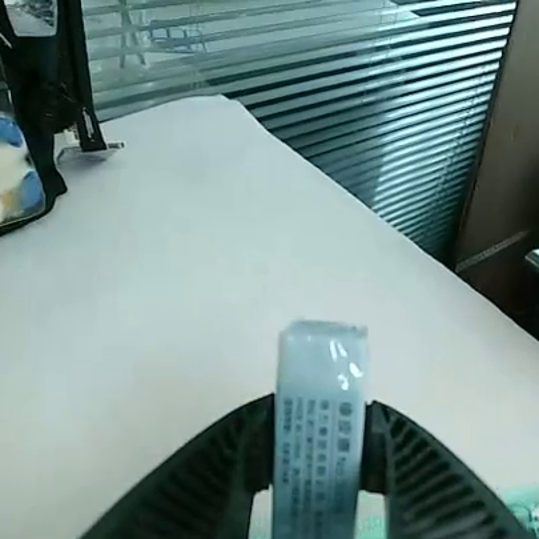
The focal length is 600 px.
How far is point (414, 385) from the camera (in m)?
0.453
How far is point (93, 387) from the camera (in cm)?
40.2
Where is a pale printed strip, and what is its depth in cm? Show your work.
Location: (321, 386)
Opposite edges: (273, 478), (359, 482)
Span in the image = √((359 − 273)² + (482 − 478)²) = 86 px
Physical span ≈ 1.8 cm
Distance from the camera = focal length × physical span / span in the image = 600 × 1.8 / 86 = 12.6 cm
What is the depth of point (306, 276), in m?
0.505
